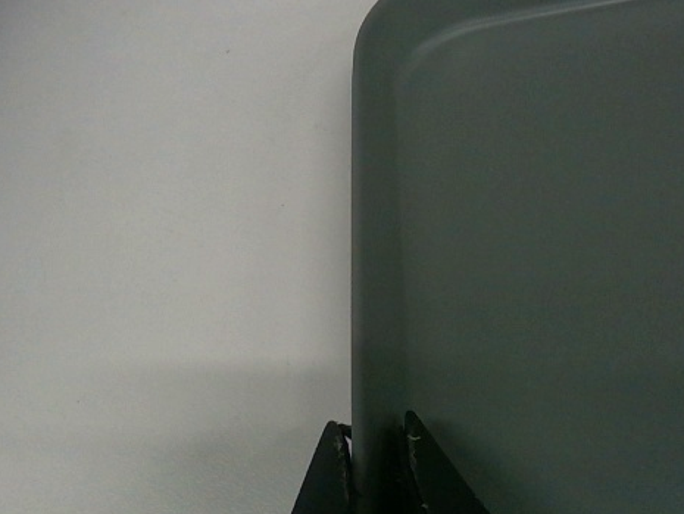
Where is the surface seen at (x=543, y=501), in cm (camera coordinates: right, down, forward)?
(3.3, 4.0, 9.5)

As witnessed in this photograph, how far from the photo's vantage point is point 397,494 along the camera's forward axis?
0.276 feet

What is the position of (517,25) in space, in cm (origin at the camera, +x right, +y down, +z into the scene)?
(4.3, -5.8, 15.5)

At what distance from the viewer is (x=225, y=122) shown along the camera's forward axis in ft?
0.58

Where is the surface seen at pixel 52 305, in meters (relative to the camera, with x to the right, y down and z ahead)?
(-0.077, 0.013, 0.151)

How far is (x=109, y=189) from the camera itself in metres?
0.17

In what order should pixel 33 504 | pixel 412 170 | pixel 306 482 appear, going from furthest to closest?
pixel 412 170 → pixel 33 504 → pixel 306 482

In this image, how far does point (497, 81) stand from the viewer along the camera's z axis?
150 millimetres

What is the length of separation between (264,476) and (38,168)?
0.13 m

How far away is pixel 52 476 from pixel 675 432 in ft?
0.40

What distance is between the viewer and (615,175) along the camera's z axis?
13.0 cm

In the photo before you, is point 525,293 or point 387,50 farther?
point 387,50

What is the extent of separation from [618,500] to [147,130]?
15.8 centimetres

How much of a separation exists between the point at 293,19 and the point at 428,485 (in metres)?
0.16

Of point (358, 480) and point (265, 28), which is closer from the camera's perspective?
point (358, 480)

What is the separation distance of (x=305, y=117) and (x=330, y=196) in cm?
3.3

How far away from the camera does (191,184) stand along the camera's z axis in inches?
6.50

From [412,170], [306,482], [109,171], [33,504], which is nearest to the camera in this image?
[306,482]

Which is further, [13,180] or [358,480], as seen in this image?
[13,180]

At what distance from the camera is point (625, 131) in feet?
0.44

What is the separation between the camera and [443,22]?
15.9 centimetres

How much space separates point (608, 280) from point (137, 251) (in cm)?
11.3

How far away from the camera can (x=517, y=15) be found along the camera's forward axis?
15.7cm
